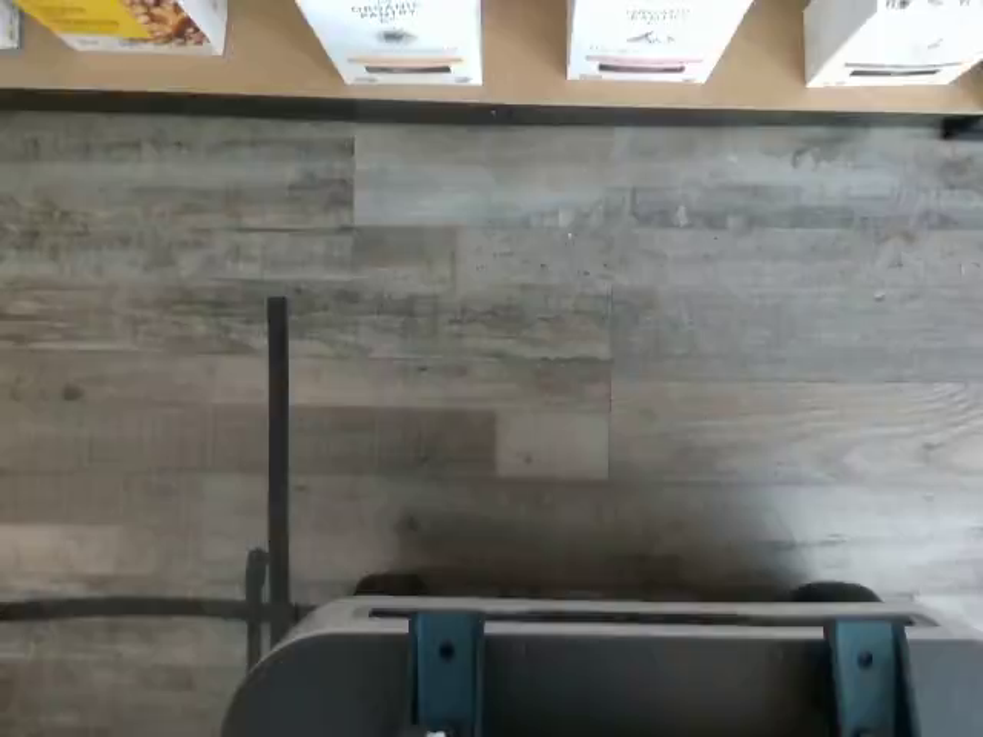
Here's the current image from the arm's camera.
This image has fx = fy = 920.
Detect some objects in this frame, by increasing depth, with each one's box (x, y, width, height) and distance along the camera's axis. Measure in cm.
white box: [803, 0, 180, 88]; 69.3 cm
white box: [568, 0, 185, 83]; 70.3 cm
white box: [298, 0, 184, 84]; 70.7 cm

